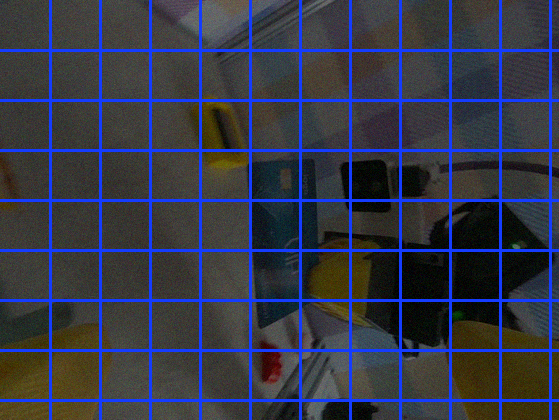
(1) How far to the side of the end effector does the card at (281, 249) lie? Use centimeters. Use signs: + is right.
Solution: 0.3
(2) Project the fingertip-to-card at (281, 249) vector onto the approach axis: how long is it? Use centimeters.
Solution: 8.7
